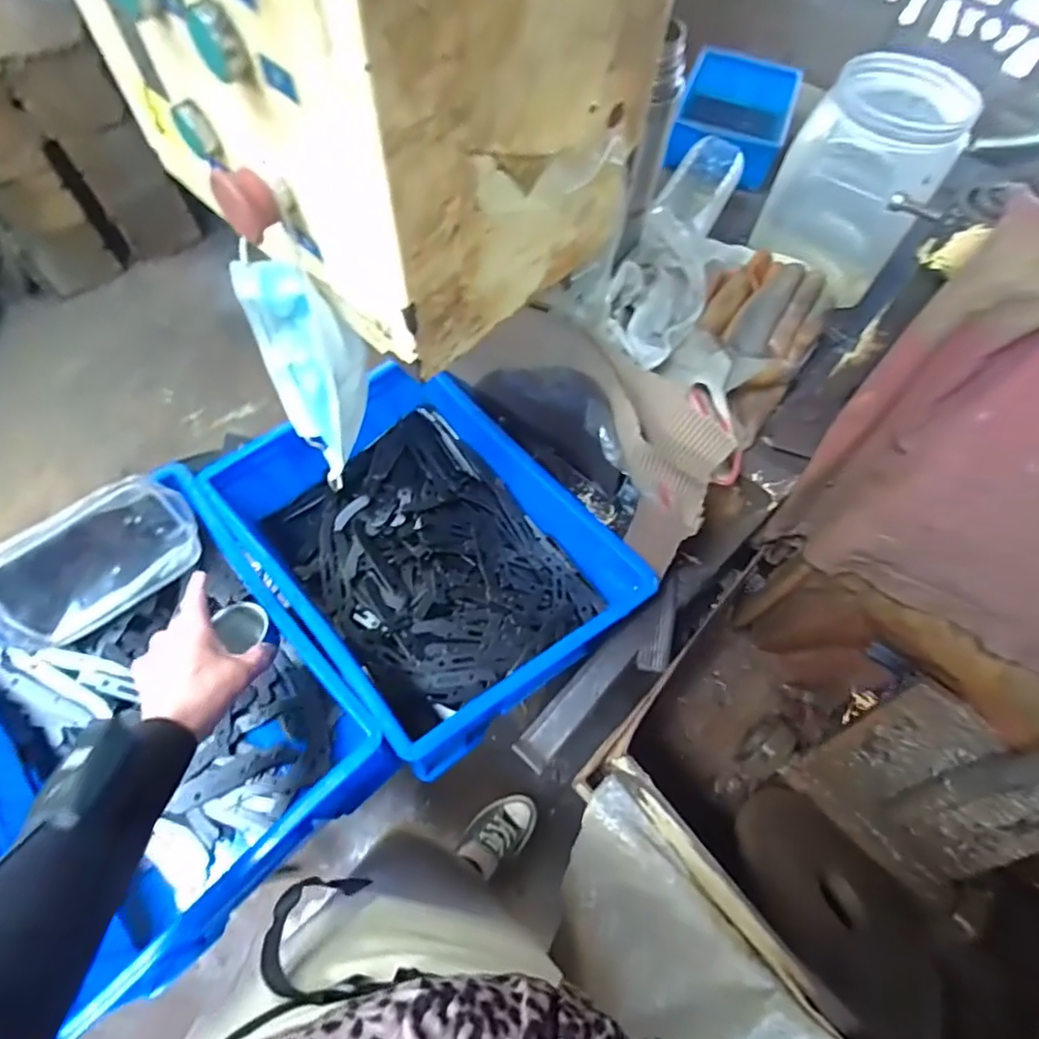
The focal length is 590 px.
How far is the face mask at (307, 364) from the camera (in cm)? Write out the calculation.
Edges: (240, 238), (344, 469)
Real span ≈ 18.8 cm
Span in the image = √((344 - 240)² + (469 - 238)²) = 253 px
Distance from the camera = focal length · real span / span in the image = 590 · 18.8 / 253 = 43.8 cm
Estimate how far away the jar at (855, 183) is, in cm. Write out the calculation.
Edges: (936, 61), (799, 260)
Real span ≈ 23.5 cm
Span in the image = √((936 - 799)² + (260 - 61)²) = 242 px
Distance from the camera = focal length · real span / span in the image = 590 · 23.5 / 242 = 57.3 cm
